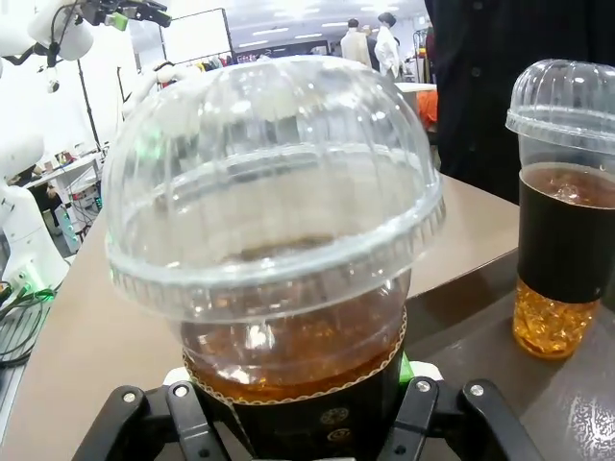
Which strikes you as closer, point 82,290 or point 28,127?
point 82,290

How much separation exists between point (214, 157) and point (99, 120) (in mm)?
2766

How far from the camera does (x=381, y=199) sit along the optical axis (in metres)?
0.075

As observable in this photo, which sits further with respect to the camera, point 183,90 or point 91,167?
point 91,167

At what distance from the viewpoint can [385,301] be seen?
0.084m

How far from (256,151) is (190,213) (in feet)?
0.064

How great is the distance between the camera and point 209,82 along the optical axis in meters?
0.076

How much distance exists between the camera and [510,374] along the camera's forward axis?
182 mm

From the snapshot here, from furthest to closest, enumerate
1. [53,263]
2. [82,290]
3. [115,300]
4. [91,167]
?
1. [91,167]
2. [53,263]
3. [82,290]
4. [115,300]

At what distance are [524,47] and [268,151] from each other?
0.491 m

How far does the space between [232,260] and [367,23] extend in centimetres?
580.9

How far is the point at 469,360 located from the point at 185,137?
0.692ft

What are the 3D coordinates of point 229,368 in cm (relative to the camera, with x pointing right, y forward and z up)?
(-2.0, 8.4, -3.3)

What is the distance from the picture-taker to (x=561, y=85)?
0.117 meters

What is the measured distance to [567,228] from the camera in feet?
0.450

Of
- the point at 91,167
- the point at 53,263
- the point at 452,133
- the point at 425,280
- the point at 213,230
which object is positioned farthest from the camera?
the point at 91,167

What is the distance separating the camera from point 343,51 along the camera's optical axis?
15.796 feet

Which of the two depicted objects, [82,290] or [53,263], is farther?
[53,263]

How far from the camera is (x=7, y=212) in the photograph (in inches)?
21.74

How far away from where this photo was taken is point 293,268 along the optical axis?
2.65 inches

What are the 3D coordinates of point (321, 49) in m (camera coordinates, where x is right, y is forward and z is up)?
(0.200, 4.886, 2.960)

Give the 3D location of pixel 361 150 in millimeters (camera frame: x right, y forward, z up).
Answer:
(12, 75, 20)

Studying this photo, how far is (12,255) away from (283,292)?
86.9 cm
